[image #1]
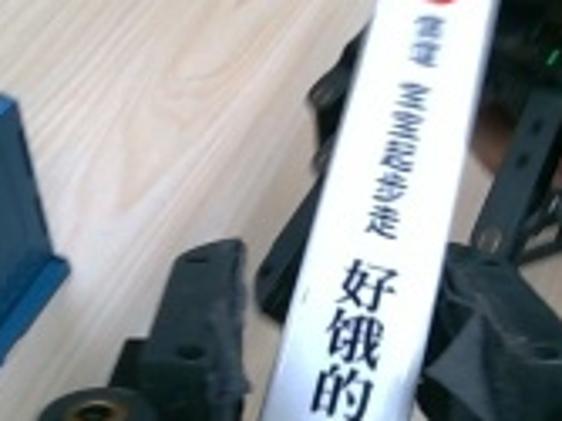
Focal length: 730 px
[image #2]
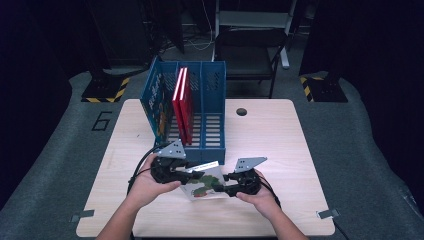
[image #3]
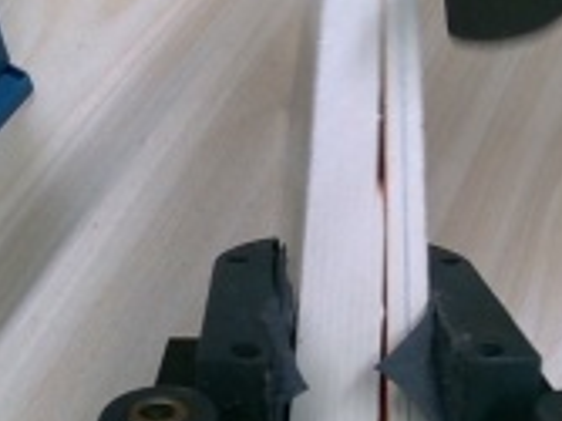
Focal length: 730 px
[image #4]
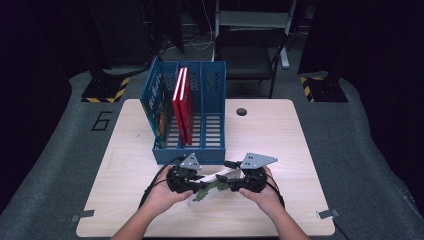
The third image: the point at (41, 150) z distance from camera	22.9 centimeters
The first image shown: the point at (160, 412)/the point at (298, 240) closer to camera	the point at (160, 412)
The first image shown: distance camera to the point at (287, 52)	40.6 centimeters
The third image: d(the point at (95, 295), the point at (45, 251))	2.1 centimeters
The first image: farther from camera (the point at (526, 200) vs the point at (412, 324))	the point at (526, 200)
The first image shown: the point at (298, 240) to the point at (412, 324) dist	11.0 centimeters
